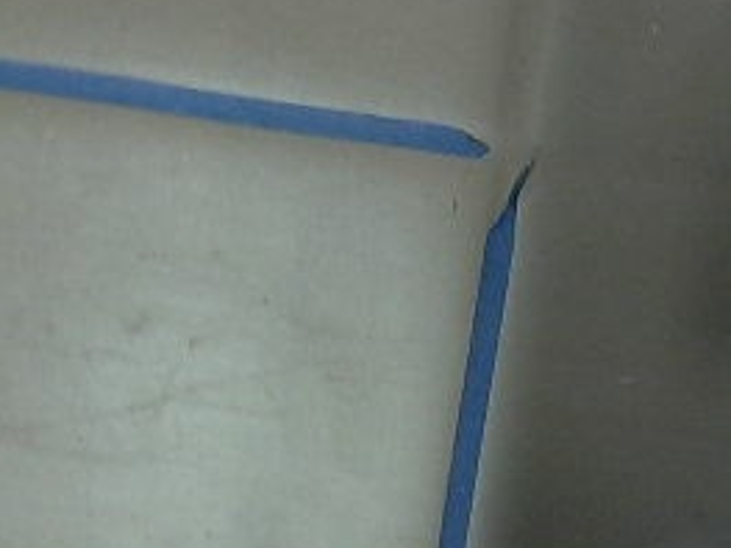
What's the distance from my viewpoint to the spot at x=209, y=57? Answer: 45.0 cm
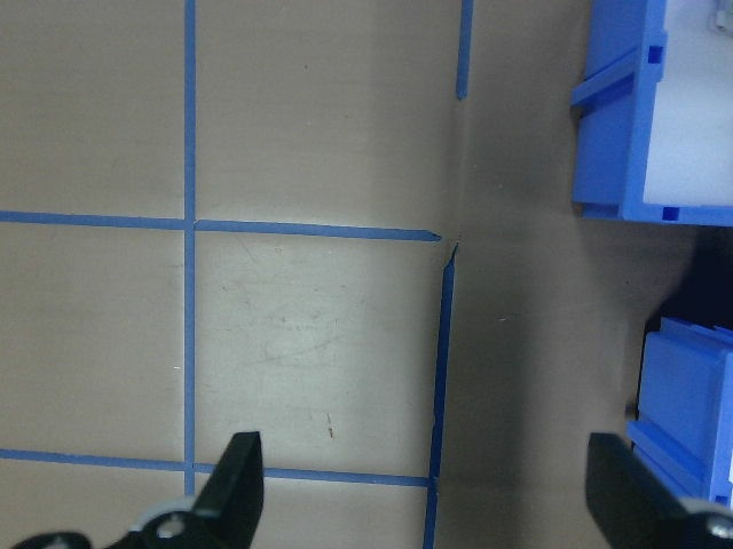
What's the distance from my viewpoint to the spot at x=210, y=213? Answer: 48.4 cm
